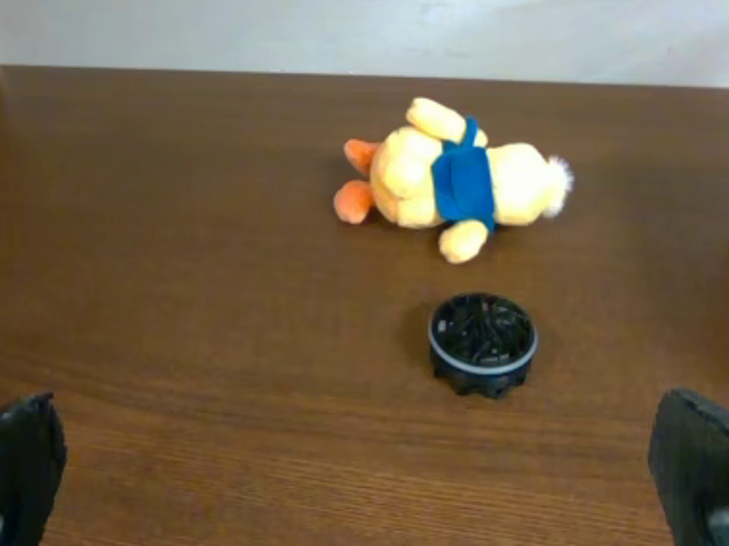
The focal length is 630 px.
Which way must you shift to be aligned with the cream plush toy: left or right? Use a full sentence.
The cream plush toy is positioned to the gripper's right.
The cream plush toy — how far ahead of the fingertips along the approach axis? Use a full sentence.
The forward distance from the fingertips along the gripper's pointing direction to the cream plush toy is 27.7 cm.
